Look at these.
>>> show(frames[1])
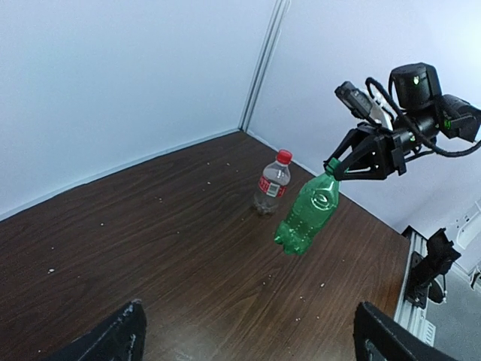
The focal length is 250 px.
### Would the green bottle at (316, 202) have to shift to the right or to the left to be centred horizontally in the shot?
left

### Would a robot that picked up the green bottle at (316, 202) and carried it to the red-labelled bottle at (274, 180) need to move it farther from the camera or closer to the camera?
farther

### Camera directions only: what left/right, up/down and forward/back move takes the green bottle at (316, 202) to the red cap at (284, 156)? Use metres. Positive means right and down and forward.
-0.025, -0.085, +0.150

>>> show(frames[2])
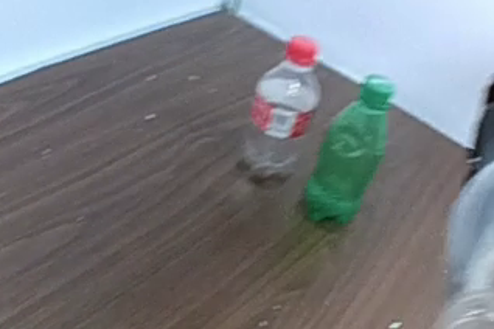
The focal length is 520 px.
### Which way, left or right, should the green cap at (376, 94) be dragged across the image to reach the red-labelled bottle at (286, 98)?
left

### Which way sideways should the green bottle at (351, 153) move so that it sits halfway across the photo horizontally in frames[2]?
left

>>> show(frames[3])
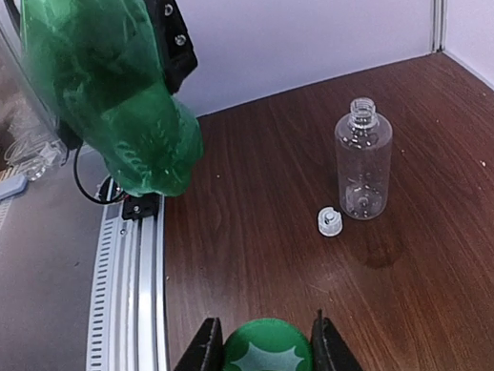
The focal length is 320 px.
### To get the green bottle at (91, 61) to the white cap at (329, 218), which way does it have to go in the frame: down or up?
down

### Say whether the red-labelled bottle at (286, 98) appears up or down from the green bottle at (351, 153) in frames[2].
up

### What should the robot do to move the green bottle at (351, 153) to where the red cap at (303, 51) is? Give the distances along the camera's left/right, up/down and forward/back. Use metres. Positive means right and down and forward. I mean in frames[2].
-0.045, -0.095, +0.007

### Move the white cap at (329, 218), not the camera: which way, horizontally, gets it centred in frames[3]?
left

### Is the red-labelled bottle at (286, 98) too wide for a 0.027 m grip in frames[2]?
Yes.

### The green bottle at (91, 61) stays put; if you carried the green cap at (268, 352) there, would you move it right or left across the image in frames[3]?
left

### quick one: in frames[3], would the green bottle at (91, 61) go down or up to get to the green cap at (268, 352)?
down

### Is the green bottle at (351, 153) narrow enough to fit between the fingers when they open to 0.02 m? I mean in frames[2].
No.

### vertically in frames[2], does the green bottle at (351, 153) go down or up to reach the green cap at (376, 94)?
up

